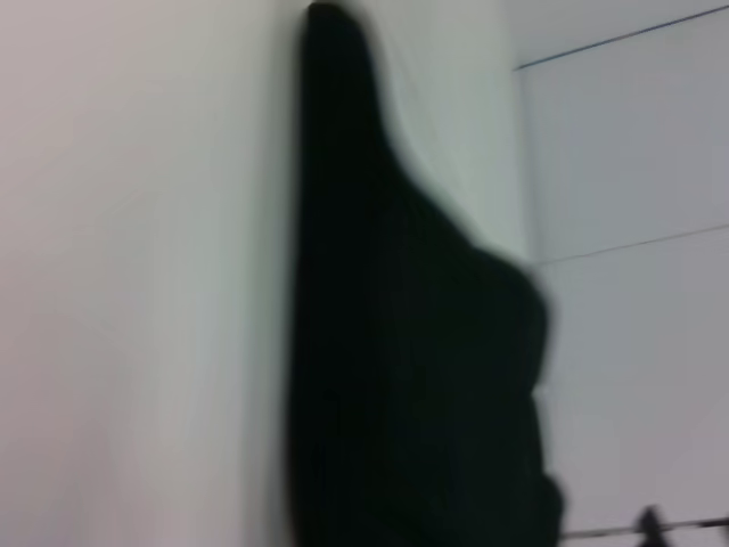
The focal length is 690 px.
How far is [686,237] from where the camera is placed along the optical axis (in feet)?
3.17

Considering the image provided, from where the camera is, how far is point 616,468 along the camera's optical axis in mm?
872

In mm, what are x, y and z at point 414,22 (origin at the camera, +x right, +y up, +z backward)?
(42, 188, -512)

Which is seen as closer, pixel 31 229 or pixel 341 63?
pixel 31 229

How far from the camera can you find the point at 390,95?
42.1 centimetres

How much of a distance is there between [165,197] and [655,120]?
1.04m

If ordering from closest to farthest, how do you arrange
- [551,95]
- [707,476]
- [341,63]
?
[341,63]
[707,476]
[551,95]

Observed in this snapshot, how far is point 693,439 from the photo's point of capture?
0.85 metres

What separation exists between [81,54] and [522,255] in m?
0.79

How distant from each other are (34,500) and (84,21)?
0.372ft

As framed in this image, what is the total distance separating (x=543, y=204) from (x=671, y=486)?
44.7 centimetres

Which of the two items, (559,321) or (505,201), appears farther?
(559,321)

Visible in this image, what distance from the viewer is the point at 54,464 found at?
0.14m

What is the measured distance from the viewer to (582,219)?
1.04 metres

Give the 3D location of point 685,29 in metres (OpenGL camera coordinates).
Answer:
(0.522, 0.396, -1.114)

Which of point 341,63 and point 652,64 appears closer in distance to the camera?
point 341,63

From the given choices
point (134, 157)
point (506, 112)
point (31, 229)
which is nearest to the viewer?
point (31, 229)

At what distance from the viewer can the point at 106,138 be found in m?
0.17

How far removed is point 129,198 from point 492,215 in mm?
591

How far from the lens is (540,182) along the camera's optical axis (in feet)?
3.62

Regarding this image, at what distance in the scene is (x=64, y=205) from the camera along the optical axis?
156 mm

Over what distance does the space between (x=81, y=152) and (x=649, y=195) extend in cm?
98.8

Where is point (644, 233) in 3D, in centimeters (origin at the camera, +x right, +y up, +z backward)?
(40.9, 6.4, -99.6)
